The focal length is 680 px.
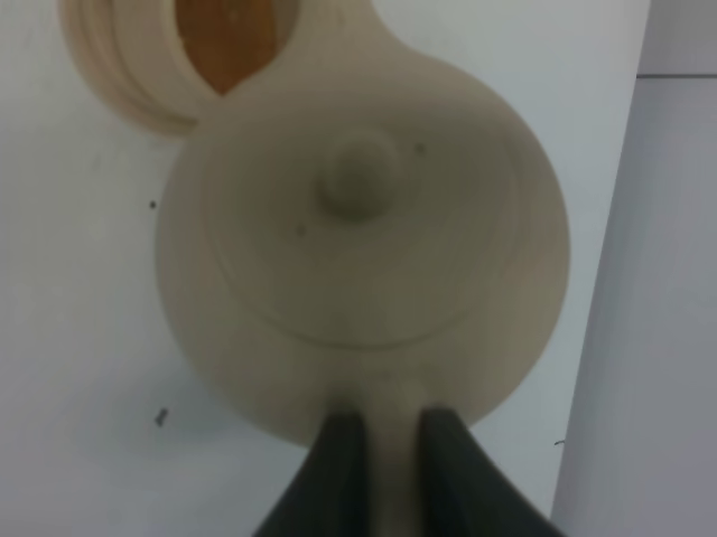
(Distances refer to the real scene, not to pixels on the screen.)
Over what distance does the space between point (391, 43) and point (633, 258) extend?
9.33 inches

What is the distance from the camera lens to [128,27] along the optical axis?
188 millimetres

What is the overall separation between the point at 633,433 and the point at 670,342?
0.063 m

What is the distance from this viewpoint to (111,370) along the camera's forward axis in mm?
225

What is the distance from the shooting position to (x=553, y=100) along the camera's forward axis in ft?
1.178

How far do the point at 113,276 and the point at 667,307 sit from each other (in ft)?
1.089

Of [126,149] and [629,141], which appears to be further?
[629,141]

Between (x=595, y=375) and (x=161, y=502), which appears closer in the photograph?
(x=161, y=502)

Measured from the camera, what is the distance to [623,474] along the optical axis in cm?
43.9

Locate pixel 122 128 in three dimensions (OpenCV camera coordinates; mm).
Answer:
(-74, -43, 212)

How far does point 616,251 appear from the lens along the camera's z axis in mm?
439

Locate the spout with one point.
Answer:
[336, 16]

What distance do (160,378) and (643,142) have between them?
328 millimetres

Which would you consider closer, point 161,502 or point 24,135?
point 24,135

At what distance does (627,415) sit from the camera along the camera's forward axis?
43.6 centimetres

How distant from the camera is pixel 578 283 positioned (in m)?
0.412

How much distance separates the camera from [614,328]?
441mm

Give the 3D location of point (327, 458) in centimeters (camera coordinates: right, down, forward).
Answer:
(-0.5, 2.7, 9.8)
